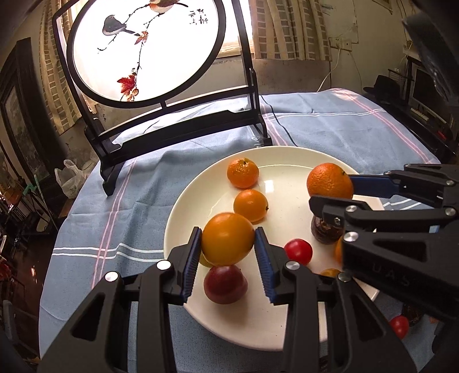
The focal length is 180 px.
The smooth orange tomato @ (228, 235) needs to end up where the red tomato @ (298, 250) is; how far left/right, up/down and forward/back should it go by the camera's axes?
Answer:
6.4 cm right, 2.9 cm down and 4.2 cm forward
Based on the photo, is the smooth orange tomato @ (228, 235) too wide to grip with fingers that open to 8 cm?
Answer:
no
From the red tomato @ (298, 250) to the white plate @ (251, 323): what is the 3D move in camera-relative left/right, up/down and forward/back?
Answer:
4.4 cm left, 6.4 cm down and 2.1 cm back
